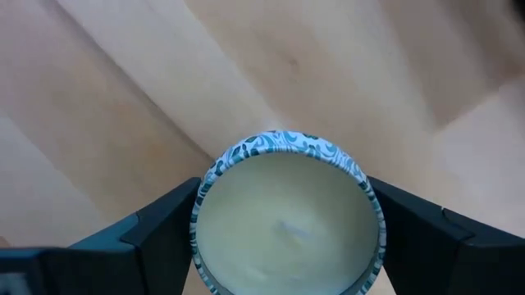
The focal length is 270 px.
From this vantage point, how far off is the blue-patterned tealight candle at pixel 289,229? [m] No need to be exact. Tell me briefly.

About 0.08 meters from the camera.

